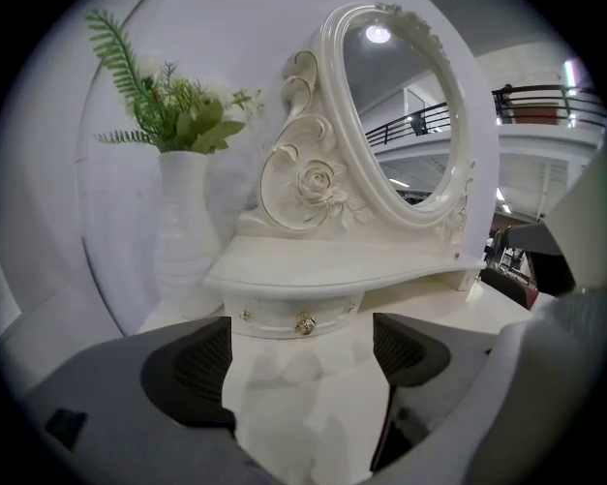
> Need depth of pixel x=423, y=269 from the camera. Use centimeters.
19.1
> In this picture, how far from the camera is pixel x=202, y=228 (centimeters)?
15.1
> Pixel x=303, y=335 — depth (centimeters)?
16.3
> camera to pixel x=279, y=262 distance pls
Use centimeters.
16.4
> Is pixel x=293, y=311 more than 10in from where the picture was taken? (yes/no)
no
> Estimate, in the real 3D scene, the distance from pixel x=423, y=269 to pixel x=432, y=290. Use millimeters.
192
